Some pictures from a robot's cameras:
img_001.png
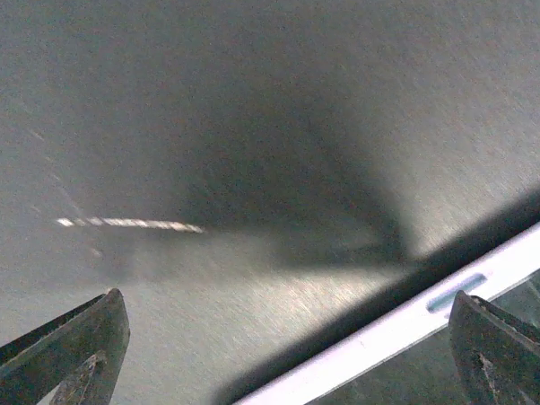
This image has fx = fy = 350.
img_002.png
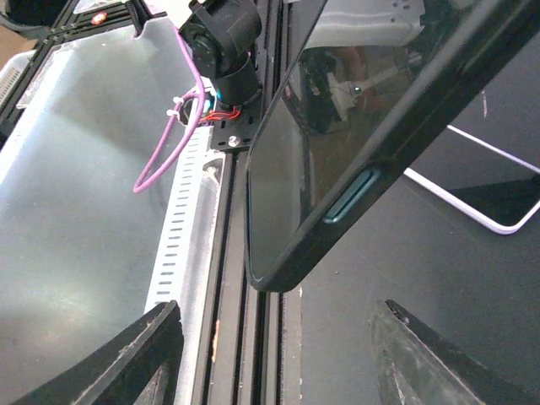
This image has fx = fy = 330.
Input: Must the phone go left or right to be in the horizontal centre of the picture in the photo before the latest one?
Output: Left
